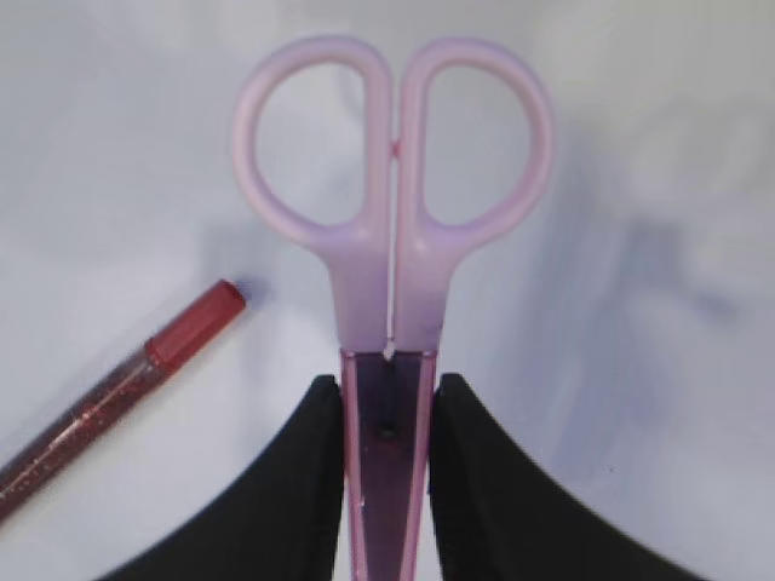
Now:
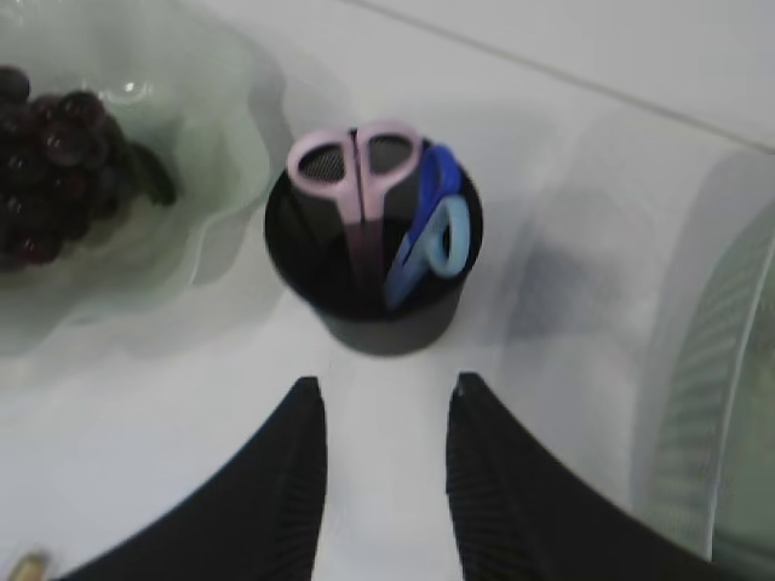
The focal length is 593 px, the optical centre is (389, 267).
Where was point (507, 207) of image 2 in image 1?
out of view
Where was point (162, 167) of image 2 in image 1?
out of view
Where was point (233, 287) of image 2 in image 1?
out of view
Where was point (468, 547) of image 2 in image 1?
on the gripper
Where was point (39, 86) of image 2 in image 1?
out of view
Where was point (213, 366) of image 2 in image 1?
out of view
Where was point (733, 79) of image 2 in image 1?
out of view
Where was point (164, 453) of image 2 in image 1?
out of view
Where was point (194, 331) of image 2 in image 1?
out of view
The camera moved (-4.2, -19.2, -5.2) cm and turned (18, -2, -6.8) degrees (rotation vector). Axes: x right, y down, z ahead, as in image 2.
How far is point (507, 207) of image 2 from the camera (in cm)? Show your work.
Same point in image 1: out of view, so can't triangulate
Estimated depth: about 33.1 cm
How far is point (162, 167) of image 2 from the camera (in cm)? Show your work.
Same point in image 1: out of view, so can't triangulate
Estimated depth: about 34.5 cm
